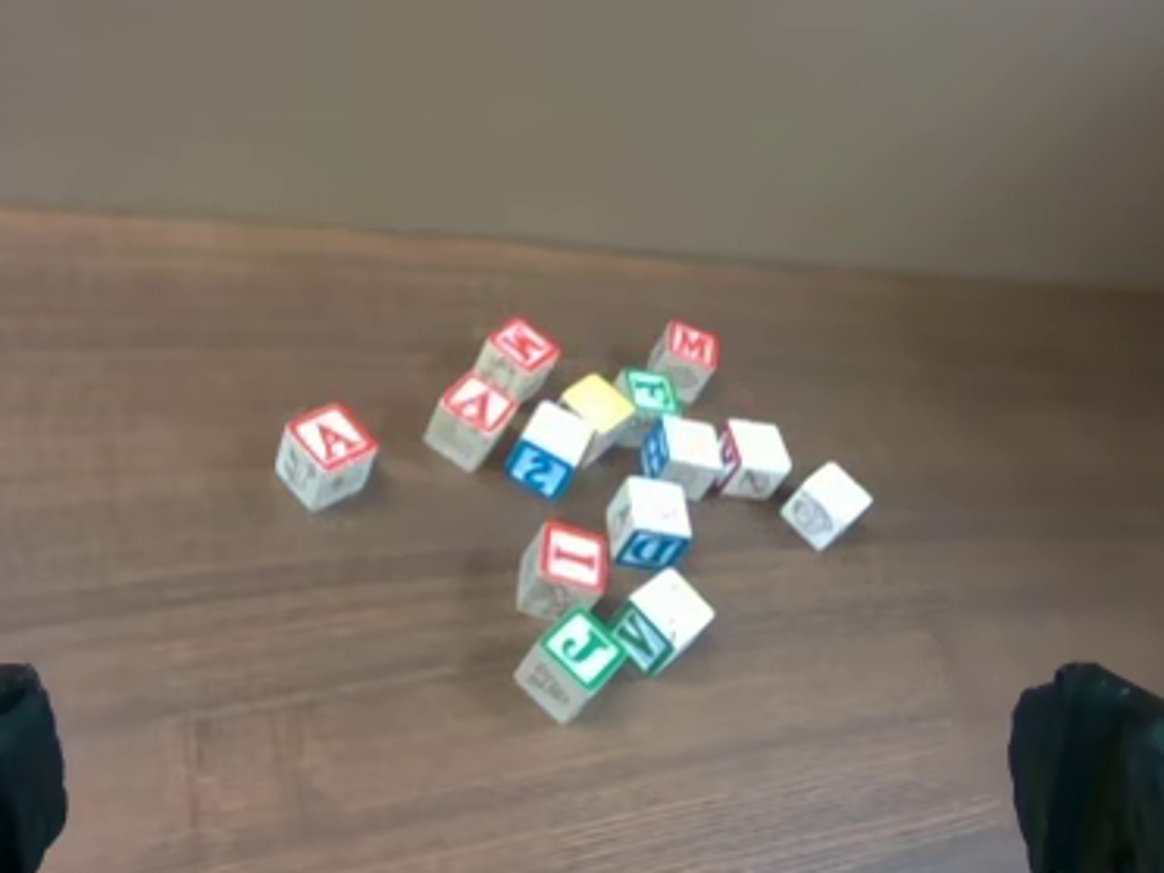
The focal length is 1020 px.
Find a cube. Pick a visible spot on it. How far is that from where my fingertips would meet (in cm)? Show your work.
Where the fingertips would meet: pixel (542, 719), depth ≈ 9.5 cm
Cube: pixel (323, 464), depth ≈ 43.3 cm
Ahead = object depth − fingertip depth = 43.3 − 9.5 = 33.8 cm
Right of the fingertips ≈ -9.6 cm
Down from the fingertips ≈ 1.1 cm
Distance = √(ahead² + right² + down²) = √(33.8² + (-9.6)² + 1.1²) = 35.2 cm
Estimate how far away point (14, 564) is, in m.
0.385
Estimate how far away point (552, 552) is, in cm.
44.0
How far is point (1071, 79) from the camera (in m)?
0.686
